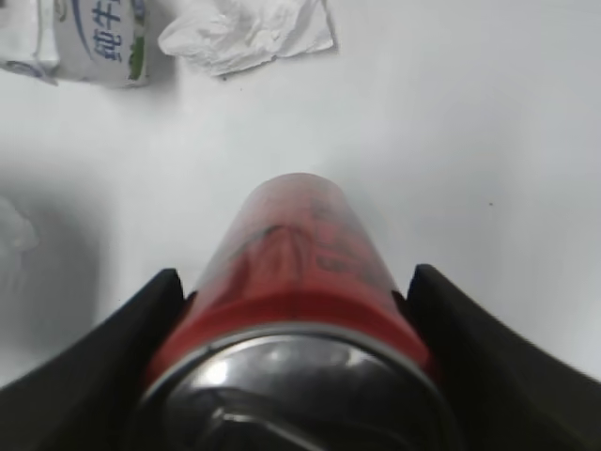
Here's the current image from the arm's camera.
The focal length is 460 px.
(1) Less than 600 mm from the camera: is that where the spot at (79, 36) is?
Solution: yes
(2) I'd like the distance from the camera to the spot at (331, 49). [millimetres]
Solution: Roughly 305 mm from the viewpoint.
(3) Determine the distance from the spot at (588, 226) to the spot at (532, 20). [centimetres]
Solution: About 14.7 cm, straight-line.
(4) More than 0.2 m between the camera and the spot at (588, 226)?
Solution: yes
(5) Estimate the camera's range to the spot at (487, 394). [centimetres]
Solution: I'd say 7.6 cm.
